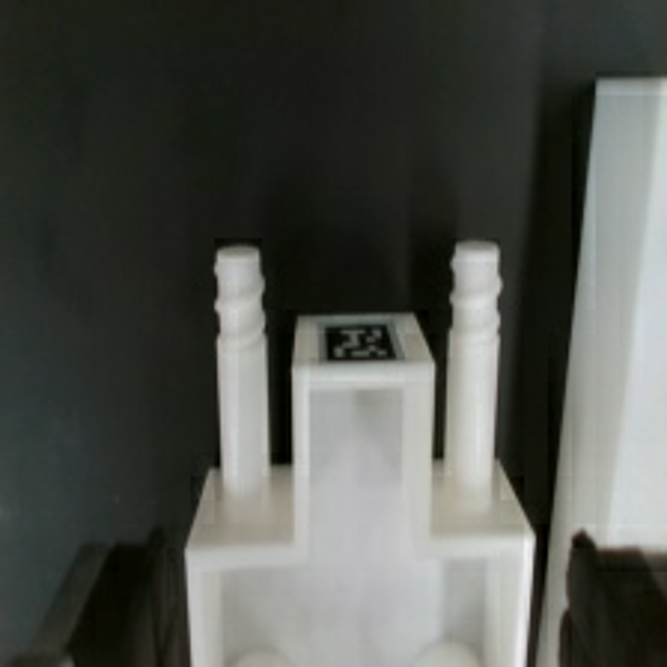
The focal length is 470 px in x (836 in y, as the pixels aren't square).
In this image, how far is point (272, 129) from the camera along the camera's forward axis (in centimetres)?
14.5

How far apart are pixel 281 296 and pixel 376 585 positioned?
0.067 metres

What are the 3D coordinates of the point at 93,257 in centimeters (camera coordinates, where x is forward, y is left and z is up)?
(14.9, 7.7, 1.3)

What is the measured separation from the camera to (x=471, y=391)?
142mm

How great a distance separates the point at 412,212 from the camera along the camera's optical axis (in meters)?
0.152

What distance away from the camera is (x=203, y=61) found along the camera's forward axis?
0.141 m

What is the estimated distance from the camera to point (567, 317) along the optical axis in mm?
160

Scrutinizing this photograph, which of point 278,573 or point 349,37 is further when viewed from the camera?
point 278,573

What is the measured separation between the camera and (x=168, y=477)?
16.2cm

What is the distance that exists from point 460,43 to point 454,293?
43mm

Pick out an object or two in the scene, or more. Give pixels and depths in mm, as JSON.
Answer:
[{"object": "tag", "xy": [358, 343], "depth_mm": 141}]

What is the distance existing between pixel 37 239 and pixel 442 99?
5.06 inches

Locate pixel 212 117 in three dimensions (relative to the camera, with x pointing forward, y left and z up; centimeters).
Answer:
(14.4, 3.8, 3.6)

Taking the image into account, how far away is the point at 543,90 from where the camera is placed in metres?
0.148

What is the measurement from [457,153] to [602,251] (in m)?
0.047

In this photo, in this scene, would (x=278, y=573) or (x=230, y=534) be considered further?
(x=278, y=573)

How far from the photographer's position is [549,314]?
0.160m
